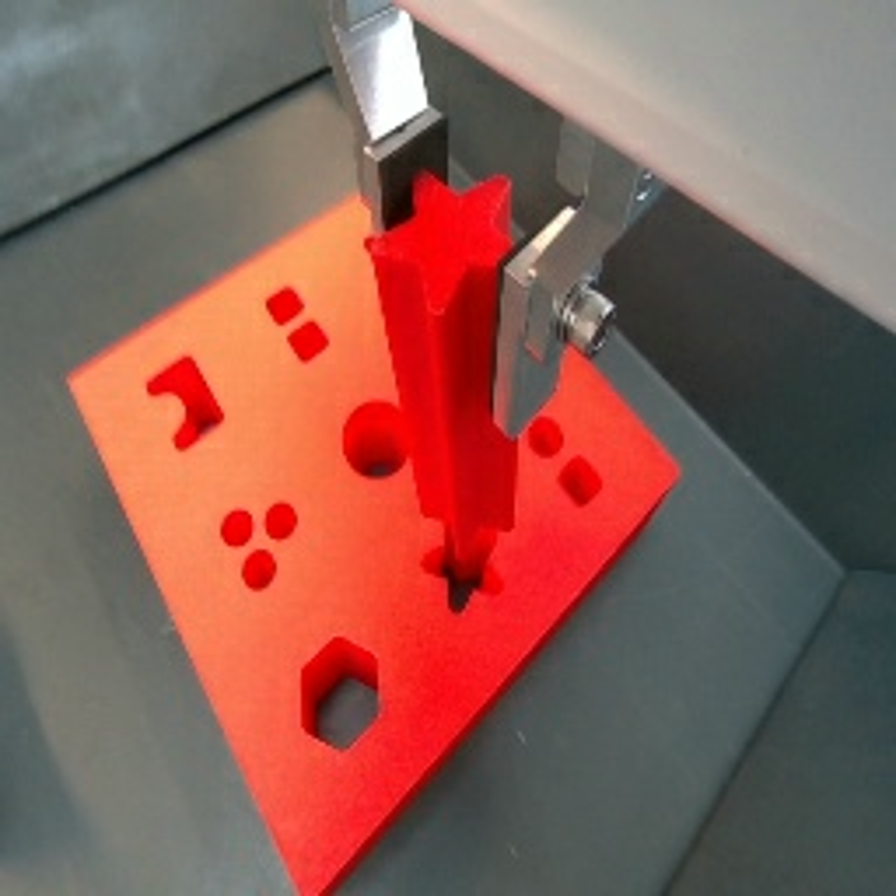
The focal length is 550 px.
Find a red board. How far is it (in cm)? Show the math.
Pixel: (250, 435)
Endpoints: (122, 345), (506, 682)
Size in pixels = √((506 − 122)² + (682 − 345)²) = 511 px
Physical size ≈ 24.0 cm
Depth = focal length × physical size ÷ size in pixels = 550 × 24.0 ÷ 511 = 25.8 cm
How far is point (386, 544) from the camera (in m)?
0.259
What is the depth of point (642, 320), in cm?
36.6
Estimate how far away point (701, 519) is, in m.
0.332
